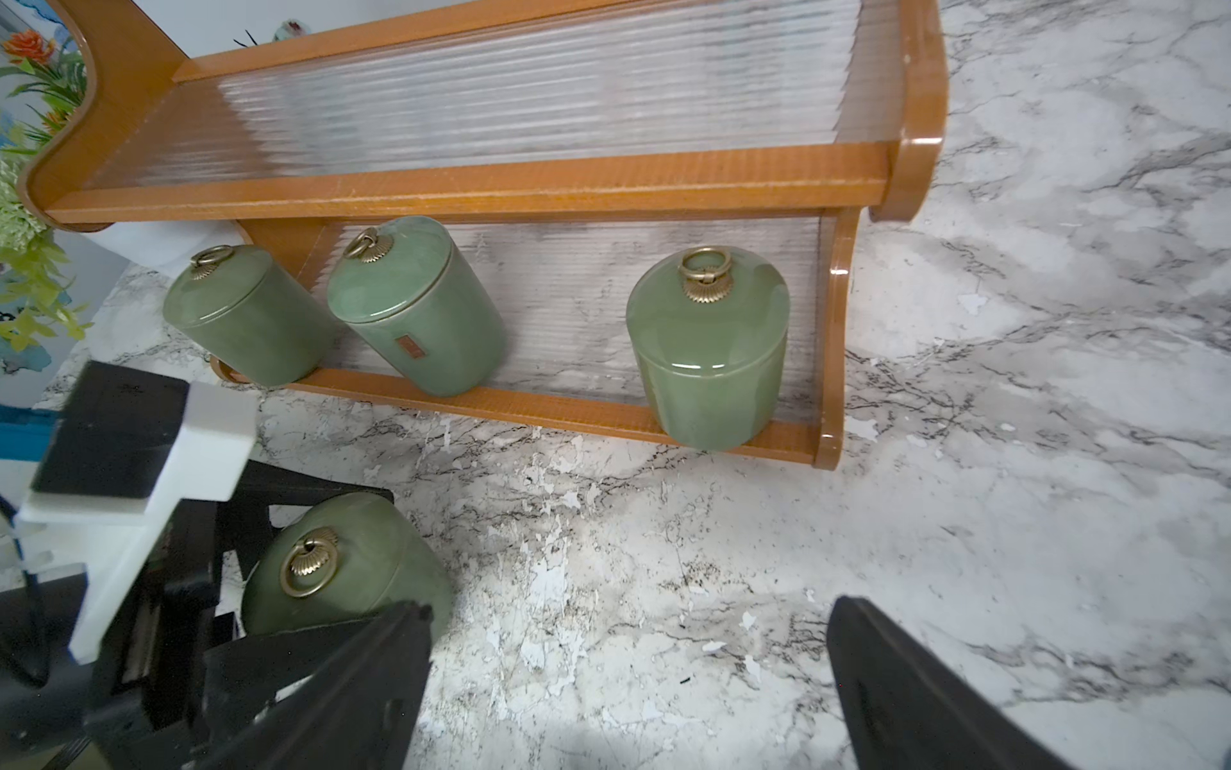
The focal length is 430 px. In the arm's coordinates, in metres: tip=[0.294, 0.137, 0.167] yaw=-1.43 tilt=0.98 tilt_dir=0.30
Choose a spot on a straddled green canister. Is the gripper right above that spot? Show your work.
Straddled green canister: at (245, 311)
Spot straight below the gripper: (697, 633)
Gap right in the image ≈ -0.281 m
Gap up in the image ≈ 0.177 m
Image right, in the arm's axes = (cos(yaw), sin(yaw)) = (cos(-1.43), sin(-1.43)) = (0.140, -0.990)
Image up, in the arm's axes = (-sin(yaw), cos(yaw)) = (0.990, 0.140)
Move = gap right * image right + gap up * image up = -0.281 * (0.140, -0.990) + 0.177 * (0.990, 0.140) = (0.136, 0.303) m
New position = tip + move = (0.294, 0.137) + (0.136, 0.303) = (0.430, 0.440) m
Length of the move = sqrt(0.136^2 + 0.303^2) = 0.332 m
Lined up (within 0.02 m)? 0.332 >= 0.02, so no
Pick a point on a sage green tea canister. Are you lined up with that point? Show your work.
Sage green tea canister: at (711, 300)
Spot straight below the gripper: (697, 633)
Gap right in the image ≈ 0.024 m
Gap up in the image ≈ 0.120 m
Image right, in the arm's axes = (cos(yaw), sin(yaw)) = (cos(-1.43), sin(-1.43)) = (0.140, -0.990)
Image up, in the arm's axes = (-sin(yaw), cos(yaw)) = (0.990, 0.140)
Move = gap right * image right + gap up * image up = 0.024 * (0.140, -0.990) + 0.120 * (0.990, 0.140) = (0.122, -0.007) m
New position = tip + move = (0.294, 0.137) + (0.122, -0.007) = (0.416, 0.130) m
Length of the move = sqrt(0.122^2 + (-0.007)^2) = 0.122 m
Lined up (within 0.02 m)? 0.122 >= 0.02, so no
